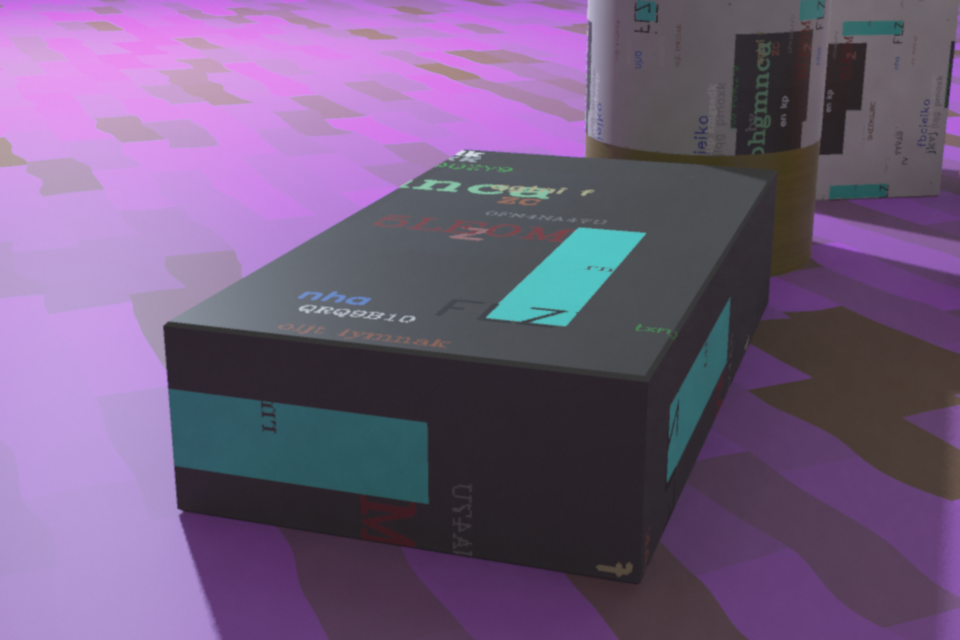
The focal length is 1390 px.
Estimate the camera's range to the box seen at column 481, row 361. Use centimetres. Digits only.
24.9
Less than 30 cm from the camera: is that where the surface at column 907, row 163 is? Return a boolean.
false
Out of the surface at column 215, row 322 and the surface at column 161, row 14, which is closer in?
surface at column 215, row 322
The surface at column 666, row 550 — depth, in centimetres? Digits only.
26.6
what depth is the surface at column 279, row 406 at
Use centimetres. Digits only.
26.5
What's the distance from my viewpoint to the surface at column 337, row 369, in centimetres? Digits only.
25.9
What's the camera's distance to the surface at column 246, row 556, in centimetres? Digits only.
26.3
